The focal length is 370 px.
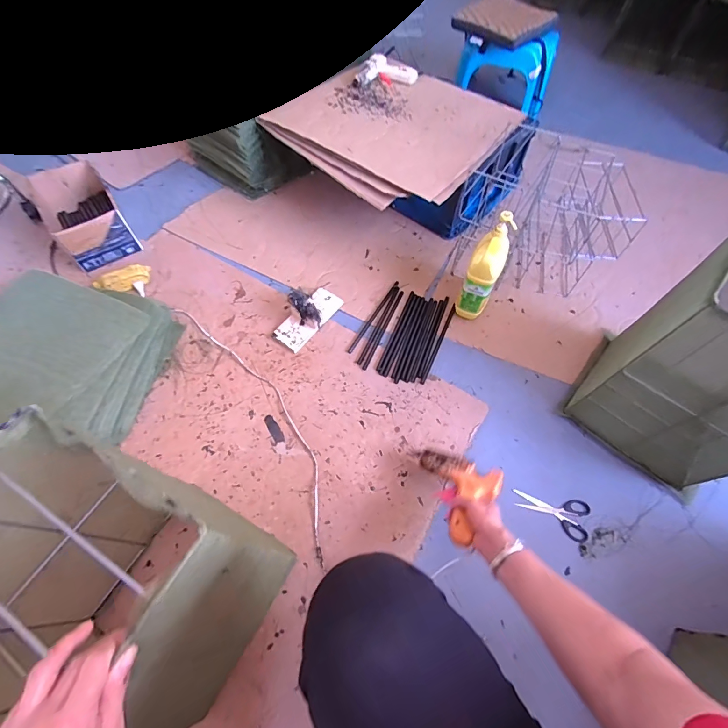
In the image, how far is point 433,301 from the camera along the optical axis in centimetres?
101.8

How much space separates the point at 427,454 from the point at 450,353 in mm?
300

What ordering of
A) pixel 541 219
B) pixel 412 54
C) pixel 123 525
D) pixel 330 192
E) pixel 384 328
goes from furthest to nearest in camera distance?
pixel 412 54 > pixel 330 192 > pixel 541 219 > pixel 384 328 > pixel 123 525

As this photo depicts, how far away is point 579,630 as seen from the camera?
15.81 inches

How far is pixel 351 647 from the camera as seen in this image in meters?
0.273

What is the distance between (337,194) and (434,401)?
783mm

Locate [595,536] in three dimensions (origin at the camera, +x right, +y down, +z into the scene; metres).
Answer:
(0.454, 0.338, 0.730)

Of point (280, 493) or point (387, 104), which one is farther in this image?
point (387, 104)

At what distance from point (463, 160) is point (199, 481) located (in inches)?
39.75

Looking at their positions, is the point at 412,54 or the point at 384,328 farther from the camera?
the point at 412,54

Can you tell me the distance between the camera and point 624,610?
26.25 inches

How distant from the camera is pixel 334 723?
0.285m

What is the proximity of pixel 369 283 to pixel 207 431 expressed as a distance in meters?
0.571

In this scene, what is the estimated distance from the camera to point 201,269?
3.503 ft

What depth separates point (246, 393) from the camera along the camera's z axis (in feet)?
2.883

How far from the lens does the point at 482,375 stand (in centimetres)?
90.2

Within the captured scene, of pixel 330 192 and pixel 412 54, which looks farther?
pixel 412 54

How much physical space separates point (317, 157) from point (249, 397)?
65.3 cm

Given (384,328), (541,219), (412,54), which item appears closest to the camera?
(384,328)

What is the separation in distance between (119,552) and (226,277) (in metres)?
0.703

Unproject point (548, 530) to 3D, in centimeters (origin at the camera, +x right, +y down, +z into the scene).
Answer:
(36.3, 32.7, 72.9)

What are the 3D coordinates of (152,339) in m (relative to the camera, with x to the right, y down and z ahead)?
(-0.499, -0.057, 0.874)

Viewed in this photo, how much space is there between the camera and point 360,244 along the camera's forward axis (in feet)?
3.688
